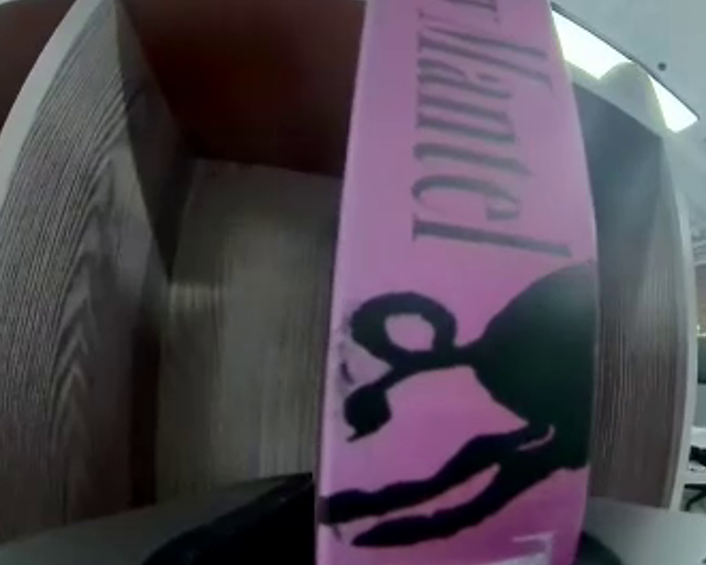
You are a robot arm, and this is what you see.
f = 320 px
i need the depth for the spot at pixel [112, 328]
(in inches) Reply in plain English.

About 5.2 in from the camera.

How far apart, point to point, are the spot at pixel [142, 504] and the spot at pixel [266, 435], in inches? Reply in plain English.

Best guess: 3.5 in.

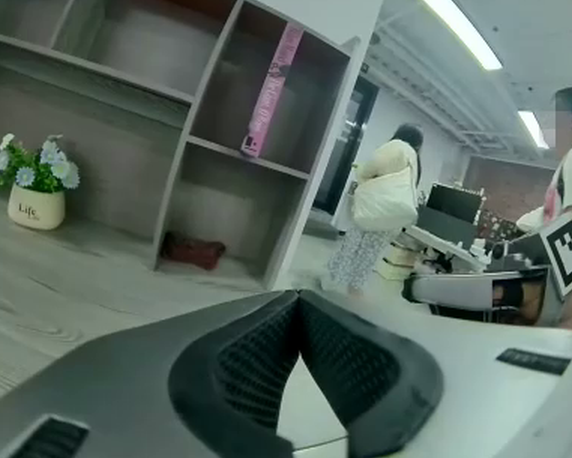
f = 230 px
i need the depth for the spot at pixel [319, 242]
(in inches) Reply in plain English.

About 137.7 in from the camera.

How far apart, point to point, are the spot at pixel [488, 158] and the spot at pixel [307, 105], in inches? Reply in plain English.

Best guess: 231.8 in.

